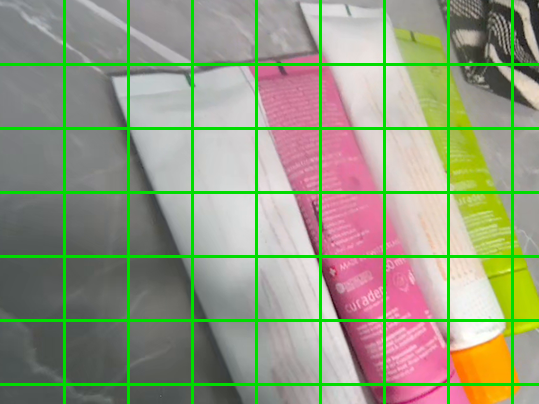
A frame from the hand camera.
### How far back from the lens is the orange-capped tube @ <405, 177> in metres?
0.172

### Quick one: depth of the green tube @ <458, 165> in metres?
0.194

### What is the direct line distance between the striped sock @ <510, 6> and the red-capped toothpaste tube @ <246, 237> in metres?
0.241

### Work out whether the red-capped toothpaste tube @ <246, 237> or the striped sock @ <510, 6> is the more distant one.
striped sock

